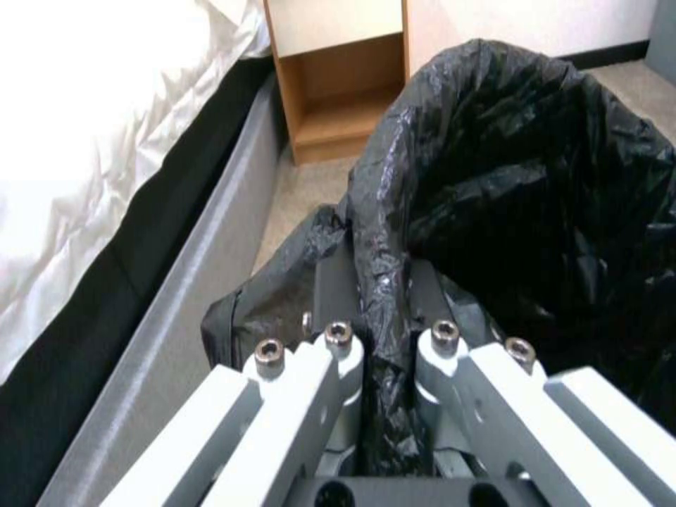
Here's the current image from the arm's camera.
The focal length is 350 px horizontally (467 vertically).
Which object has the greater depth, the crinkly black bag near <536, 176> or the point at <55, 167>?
point at <55, 167>

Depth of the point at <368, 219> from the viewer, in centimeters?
11.4

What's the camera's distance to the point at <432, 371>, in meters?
0.091

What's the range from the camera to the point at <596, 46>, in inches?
48.2

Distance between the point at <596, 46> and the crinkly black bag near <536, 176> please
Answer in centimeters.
143.6

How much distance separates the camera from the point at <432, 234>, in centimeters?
17.2

